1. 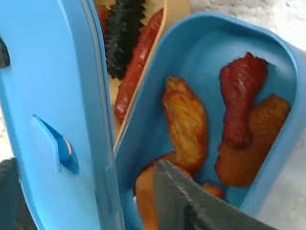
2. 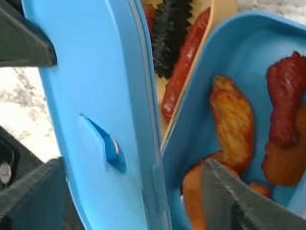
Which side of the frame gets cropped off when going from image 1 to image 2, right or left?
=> Right
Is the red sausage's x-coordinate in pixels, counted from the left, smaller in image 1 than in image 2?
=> Yes
